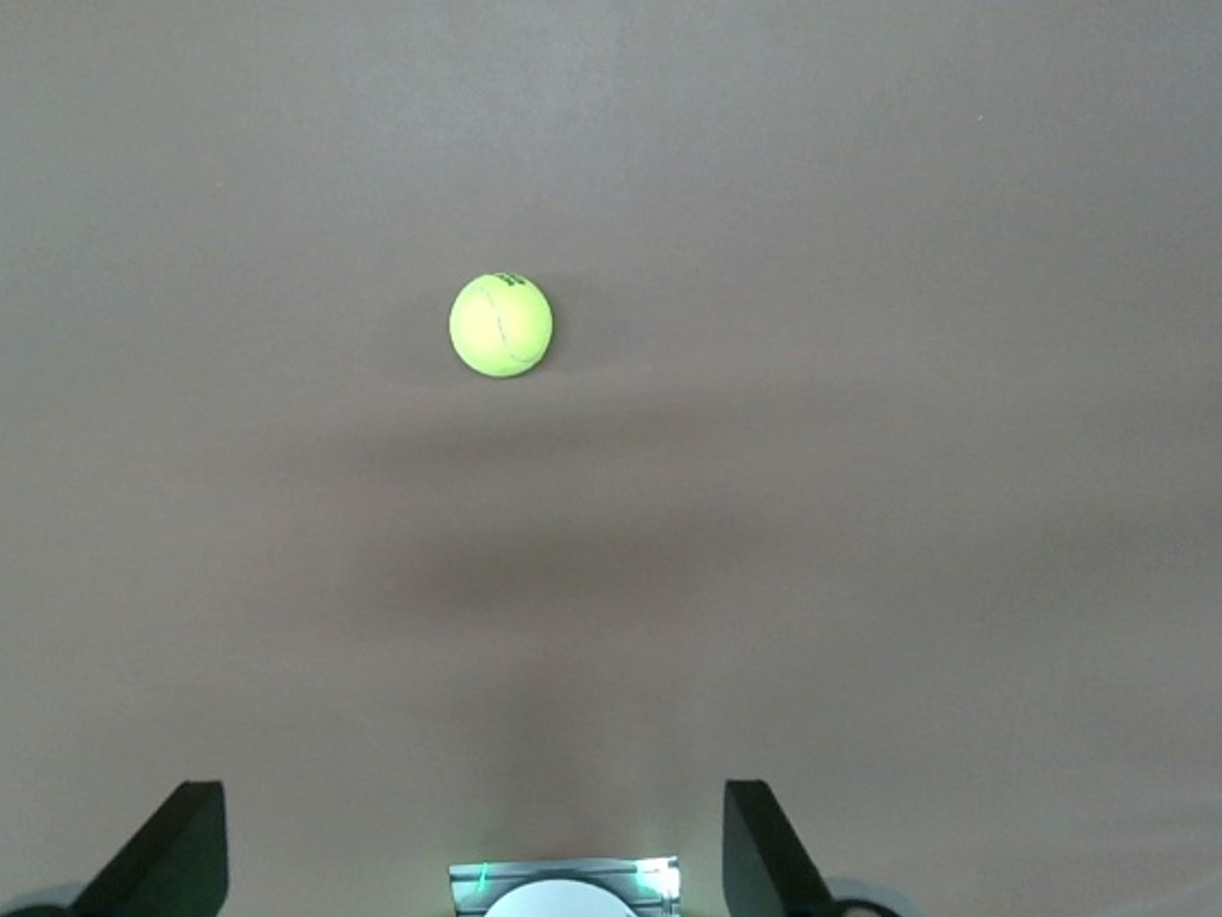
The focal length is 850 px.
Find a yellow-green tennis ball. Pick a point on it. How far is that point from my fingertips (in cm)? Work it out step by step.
Where the fingertips would meet: pixel (477, 794), depth ≈ 16.4 cm
Yellow-green tennis ball: pixel (502, 317), depth ≈ 52.0 cm
Forward = object depth - fingertip depth = 52.0 - 16.4 = 35.6 cm
Right of the fingertips ≈ -0.7 cm
Down from the fingertips ≈ -15.8 cm
Straight-line distance = √(forward² + right² + down²) = √(35.6² + (-0.7)² + (-15.8)²) = 39.0 cm
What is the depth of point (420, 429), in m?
0.60
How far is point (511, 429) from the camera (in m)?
0.60
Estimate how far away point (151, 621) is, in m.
0.66
